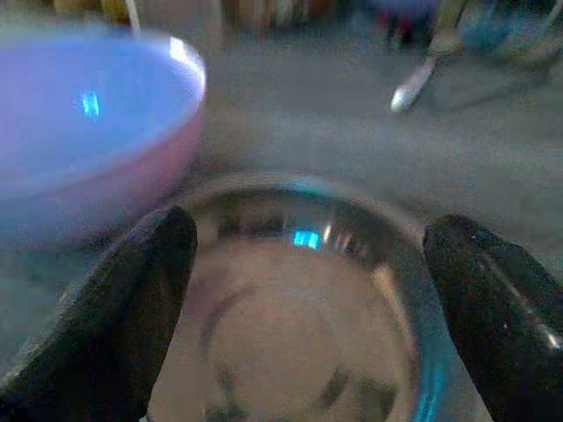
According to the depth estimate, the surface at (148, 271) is 6.7 cm from the camera.
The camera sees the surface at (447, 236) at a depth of 8.7 cm.
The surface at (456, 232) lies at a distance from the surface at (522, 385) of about 3.4 cm.
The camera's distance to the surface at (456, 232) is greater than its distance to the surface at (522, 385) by 2.4 cm.
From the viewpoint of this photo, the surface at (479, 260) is 7.2 cm away.
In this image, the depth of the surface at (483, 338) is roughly 7.1 cm.
